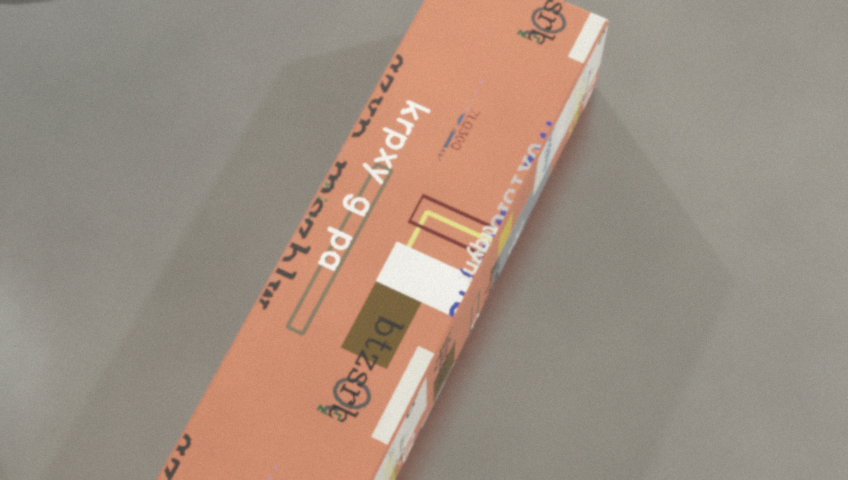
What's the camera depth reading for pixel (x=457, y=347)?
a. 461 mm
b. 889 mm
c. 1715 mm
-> a
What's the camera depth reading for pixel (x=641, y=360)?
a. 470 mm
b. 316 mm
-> a
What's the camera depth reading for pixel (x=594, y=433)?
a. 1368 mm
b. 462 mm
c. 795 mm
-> b
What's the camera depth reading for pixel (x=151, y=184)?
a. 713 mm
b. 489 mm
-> b
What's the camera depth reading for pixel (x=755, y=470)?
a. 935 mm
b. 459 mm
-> b
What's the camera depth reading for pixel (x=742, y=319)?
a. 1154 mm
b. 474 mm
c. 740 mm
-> b
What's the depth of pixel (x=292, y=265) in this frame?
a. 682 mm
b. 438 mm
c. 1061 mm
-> b
